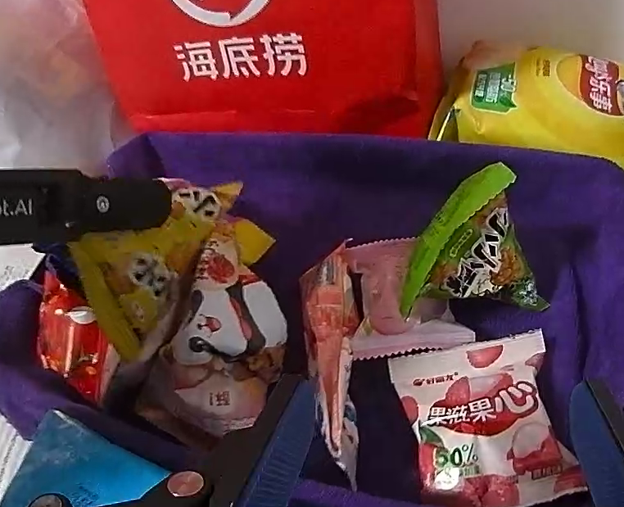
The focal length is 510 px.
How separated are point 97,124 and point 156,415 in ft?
0.828

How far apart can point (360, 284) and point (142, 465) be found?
0.132m

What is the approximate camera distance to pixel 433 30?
1.032ft

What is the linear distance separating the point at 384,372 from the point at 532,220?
0.389ft

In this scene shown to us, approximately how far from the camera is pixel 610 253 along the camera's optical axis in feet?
0.676

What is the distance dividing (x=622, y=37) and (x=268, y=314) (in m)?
0.324

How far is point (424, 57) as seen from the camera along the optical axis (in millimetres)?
277

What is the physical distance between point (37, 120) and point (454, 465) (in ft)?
1.208

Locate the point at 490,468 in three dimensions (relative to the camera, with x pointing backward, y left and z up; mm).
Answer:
(-167, -62, -81)

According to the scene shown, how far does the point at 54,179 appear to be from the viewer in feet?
0.428

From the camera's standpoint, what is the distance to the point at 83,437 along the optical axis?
6.70 inches

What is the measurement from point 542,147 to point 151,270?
22.2 centimetres

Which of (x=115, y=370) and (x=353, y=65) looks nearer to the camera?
(x=115, y=370)

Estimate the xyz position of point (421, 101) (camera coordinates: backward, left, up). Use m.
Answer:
(-0.286, -0.062, 0.090)

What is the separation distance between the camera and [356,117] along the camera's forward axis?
296mm

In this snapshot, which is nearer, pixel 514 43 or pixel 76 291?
pixel 76 291

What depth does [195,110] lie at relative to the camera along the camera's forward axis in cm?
33.8

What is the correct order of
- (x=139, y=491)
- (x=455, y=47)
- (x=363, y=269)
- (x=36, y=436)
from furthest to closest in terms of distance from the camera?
(x=455, y=47), (x=363, y=269), (x=36, y=436), (x=139, y=491)

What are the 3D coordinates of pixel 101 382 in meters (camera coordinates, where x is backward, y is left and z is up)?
(-0.215, 0.100, -0.058)

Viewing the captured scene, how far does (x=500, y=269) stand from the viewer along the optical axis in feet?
0.663

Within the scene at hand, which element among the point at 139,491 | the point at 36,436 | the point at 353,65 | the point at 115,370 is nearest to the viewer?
the point at 139,491

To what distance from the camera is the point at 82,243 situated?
199mm

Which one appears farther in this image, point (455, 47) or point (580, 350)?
point (455, 47)
